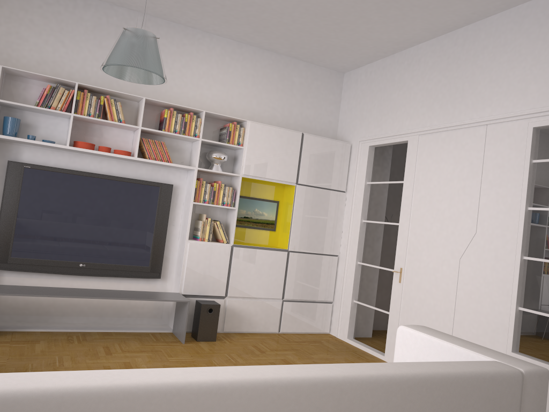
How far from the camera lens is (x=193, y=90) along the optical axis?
5.67m

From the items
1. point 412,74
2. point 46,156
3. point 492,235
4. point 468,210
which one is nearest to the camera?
point 492,235

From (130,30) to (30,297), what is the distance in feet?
10.0

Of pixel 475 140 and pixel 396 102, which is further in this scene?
pixel 396 102

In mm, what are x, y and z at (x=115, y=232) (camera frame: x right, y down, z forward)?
(-1714, 388, 5125)

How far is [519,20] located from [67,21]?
14.6ft

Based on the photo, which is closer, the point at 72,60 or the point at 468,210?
the point at 468,210

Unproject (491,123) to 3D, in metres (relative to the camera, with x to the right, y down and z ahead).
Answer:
(1.96, -0.66, 4.27)

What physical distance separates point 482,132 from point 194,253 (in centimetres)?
319

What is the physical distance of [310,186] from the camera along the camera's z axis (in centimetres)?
597

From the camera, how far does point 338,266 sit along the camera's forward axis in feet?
20.1

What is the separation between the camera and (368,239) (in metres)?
6.15

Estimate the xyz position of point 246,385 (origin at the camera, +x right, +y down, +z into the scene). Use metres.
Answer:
(-0.09, 0.57, 1.44)

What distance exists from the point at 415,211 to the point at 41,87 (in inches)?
161

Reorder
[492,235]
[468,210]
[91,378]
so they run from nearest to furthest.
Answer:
[91,378], [492,235], [468,210]

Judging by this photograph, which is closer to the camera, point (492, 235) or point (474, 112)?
point (492, 235)

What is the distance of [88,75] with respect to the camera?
515cm

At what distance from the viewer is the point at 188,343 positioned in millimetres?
4870

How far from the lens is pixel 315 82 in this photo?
6417 millimetres

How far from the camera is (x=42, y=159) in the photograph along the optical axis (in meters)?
4.88

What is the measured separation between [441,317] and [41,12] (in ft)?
16.6

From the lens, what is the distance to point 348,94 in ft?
21.2

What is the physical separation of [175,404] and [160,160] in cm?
408
